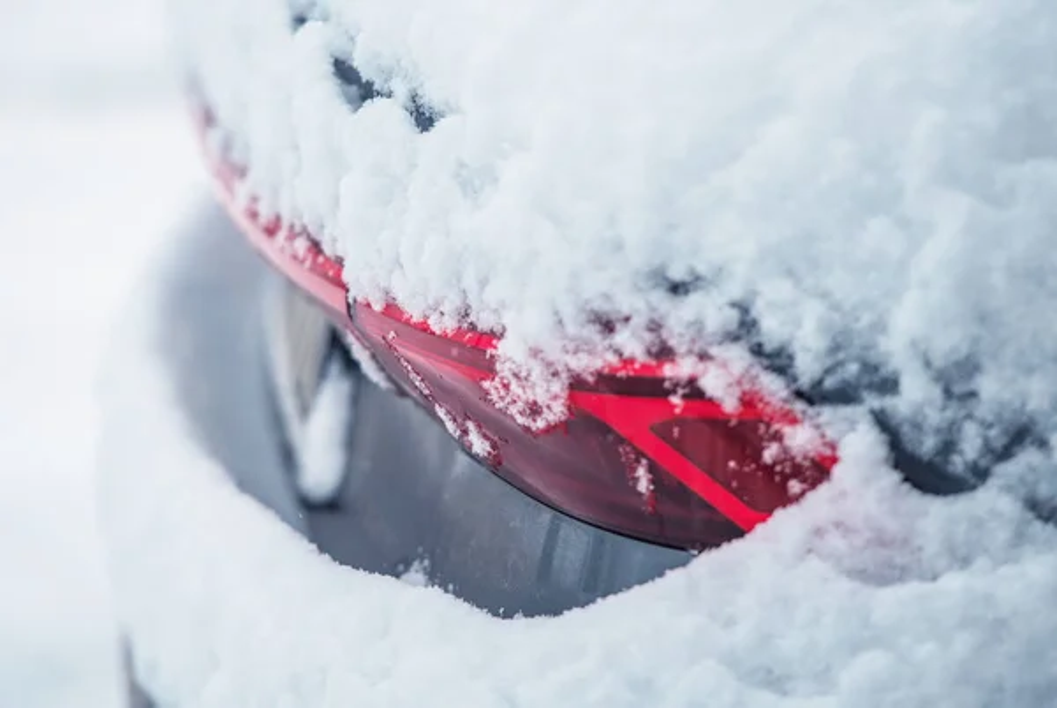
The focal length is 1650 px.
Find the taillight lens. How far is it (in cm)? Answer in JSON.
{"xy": [599, 430], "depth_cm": 147.2}
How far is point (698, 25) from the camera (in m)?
1.418
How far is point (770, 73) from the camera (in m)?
1.389
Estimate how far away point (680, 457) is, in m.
1.453
